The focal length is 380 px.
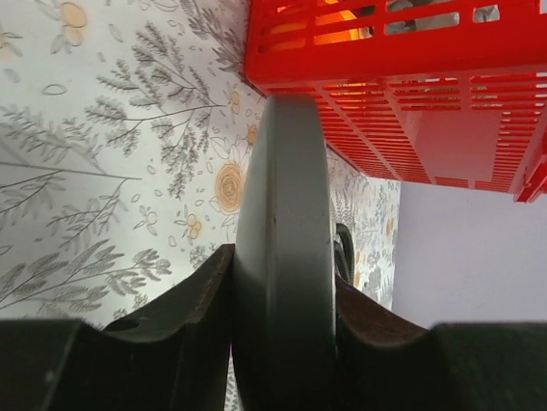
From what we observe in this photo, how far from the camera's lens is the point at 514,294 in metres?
0.843

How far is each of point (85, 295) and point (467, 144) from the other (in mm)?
332

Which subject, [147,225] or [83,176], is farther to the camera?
[147,225]

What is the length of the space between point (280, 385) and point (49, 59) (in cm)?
17.7

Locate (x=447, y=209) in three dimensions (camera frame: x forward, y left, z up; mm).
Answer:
(929, -429, -11)

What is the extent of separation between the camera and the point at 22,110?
16.3cm

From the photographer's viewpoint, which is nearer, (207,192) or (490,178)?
(207,192)

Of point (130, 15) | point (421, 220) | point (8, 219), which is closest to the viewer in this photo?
point (8, 219)

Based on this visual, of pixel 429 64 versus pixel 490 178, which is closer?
pixel 429 64

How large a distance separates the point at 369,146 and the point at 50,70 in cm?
32.5

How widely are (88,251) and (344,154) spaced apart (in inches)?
14.37

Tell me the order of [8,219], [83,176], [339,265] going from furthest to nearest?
[339,265] → [83,176] → [8,219]

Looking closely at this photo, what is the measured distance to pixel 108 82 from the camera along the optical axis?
200 mm

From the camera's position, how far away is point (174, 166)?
24.7 centimetres

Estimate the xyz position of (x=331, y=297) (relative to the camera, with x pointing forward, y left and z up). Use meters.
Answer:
(0.079, -0.012, -0.019)

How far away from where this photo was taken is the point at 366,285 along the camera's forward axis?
0.697 meters

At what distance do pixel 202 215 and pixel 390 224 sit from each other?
66.8cm

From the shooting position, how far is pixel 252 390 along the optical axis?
0.085 meters

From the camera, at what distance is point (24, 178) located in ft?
0.542

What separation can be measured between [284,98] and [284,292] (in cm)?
5.1

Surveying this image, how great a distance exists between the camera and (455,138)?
0.337 m

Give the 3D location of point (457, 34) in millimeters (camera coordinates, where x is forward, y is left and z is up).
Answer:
(209, -103, 95)

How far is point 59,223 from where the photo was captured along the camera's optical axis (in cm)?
18.0
